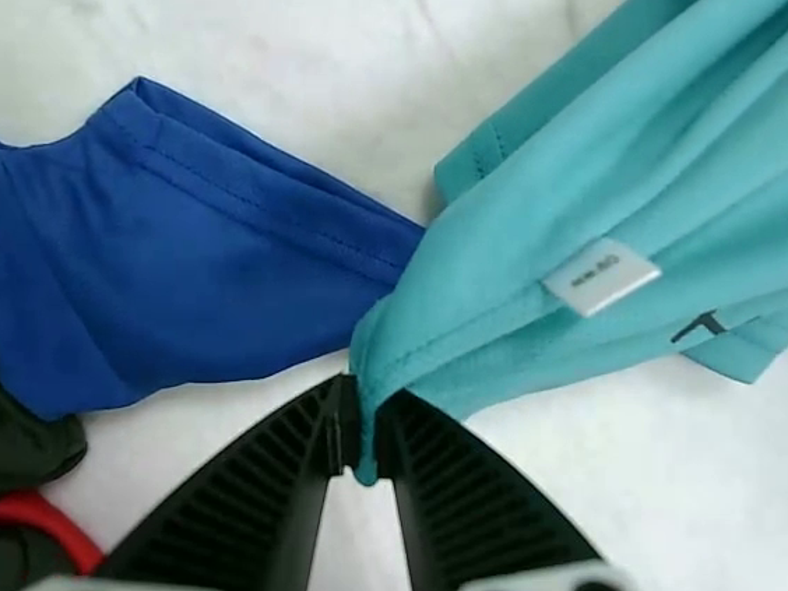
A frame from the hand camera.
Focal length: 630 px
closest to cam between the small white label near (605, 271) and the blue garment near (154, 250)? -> the small white label
